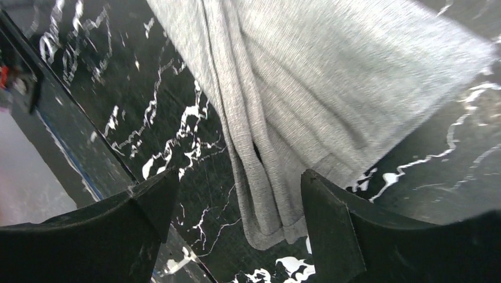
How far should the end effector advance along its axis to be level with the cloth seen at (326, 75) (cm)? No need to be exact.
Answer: Something like 4 cm.
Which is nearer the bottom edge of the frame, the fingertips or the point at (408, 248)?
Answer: The point at (408, 248) is closer to the bottom edge than the fingertips.
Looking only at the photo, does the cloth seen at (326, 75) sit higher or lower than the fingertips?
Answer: In the photo, the cloth seen at (326, 75) appears higher than the fingertips.
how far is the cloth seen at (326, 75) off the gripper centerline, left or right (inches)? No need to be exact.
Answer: Estimate: 2 in right.
